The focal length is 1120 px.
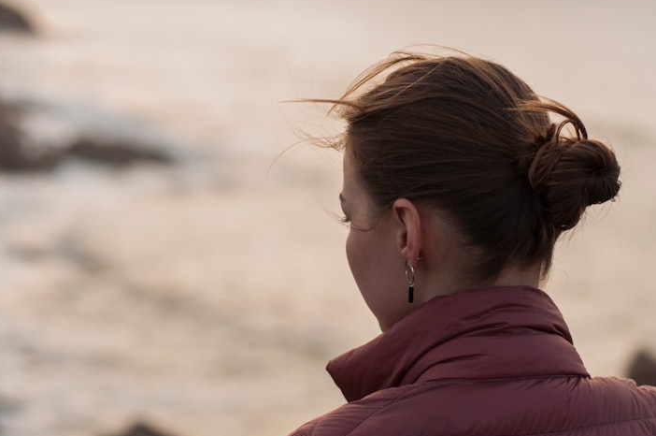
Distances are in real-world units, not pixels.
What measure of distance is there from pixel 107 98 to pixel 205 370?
30680mm

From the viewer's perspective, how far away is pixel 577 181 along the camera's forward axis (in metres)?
1.79

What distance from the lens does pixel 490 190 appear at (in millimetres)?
1761

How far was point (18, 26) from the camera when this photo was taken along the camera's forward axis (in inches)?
2530

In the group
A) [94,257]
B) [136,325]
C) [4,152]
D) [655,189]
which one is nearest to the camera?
[136,325]

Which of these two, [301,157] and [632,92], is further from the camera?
[632,92]

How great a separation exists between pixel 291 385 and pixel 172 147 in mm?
20487

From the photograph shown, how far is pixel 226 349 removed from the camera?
2012cm

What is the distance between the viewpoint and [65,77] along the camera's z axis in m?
52.5

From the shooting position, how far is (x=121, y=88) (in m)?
52.9

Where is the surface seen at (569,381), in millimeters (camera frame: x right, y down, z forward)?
(380, 256, 1736)

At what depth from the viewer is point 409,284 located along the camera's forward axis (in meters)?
1.85

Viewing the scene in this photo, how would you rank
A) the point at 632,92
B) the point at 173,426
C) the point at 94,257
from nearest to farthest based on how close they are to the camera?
the point at 173,426 < the point at 94,257 < the point at 632,92

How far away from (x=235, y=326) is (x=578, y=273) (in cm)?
1076

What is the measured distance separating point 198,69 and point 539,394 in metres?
71.2

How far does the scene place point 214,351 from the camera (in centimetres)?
1989

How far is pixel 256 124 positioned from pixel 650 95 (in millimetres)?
23357

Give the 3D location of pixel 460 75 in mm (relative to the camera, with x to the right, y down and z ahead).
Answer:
(212, -228, 1795)

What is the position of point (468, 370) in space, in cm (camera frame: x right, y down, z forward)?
(22, 24, 171)

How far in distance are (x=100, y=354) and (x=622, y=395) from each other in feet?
58.3

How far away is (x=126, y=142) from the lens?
36132mm

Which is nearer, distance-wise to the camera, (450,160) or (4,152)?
(450,160)

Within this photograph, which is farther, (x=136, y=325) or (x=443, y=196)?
(x=136, y=325)
